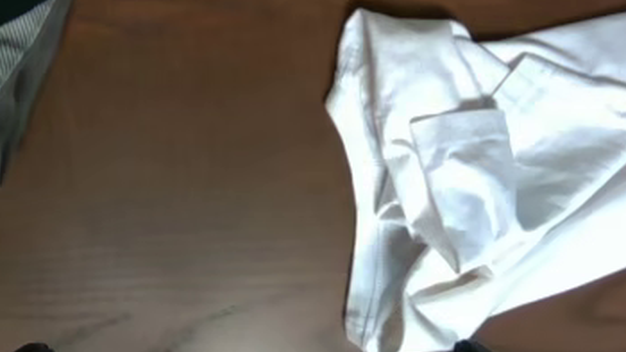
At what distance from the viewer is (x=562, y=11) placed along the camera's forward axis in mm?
421

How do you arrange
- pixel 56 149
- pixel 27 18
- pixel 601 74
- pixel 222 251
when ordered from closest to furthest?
pixel 27 18 < pixel 56 149 < pixel 222 251 < pixel 601 74

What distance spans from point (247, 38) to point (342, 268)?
16.7cm

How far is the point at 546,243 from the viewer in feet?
1.358

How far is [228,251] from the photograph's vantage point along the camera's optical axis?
0.384 meters

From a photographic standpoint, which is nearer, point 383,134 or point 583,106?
point 383,134

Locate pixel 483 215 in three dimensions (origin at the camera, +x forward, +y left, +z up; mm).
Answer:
(381, -107, -25)

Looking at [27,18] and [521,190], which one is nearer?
[27,18]

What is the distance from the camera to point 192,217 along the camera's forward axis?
0.377 meters

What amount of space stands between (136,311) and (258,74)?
176 mm

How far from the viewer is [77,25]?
351 millimetres

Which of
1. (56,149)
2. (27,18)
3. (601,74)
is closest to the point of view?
(27,18)

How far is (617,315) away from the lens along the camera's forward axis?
0.451m

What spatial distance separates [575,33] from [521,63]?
0.051m

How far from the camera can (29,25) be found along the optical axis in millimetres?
294

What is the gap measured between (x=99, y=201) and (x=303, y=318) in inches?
6.21

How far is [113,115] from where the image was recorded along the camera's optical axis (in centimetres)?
36.0

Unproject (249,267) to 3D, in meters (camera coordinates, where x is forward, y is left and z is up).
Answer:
(0.388, 0.043, -0.061)

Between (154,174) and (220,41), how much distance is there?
9.6 cm

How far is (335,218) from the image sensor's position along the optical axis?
39.8cm

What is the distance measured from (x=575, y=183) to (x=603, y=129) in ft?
0.144

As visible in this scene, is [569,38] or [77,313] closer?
[77,313]

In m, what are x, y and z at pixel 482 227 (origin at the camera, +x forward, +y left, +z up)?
(0.380, -0.105, -0.033)
